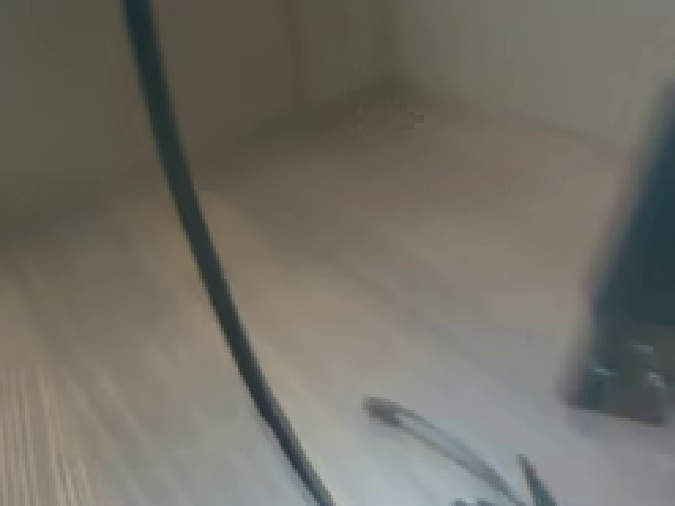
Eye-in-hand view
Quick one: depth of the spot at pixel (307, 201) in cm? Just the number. 86.5
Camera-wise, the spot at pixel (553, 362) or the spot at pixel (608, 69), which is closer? spot at pixel (553, 362)
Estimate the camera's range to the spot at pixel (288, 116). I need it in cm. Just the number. 103.6
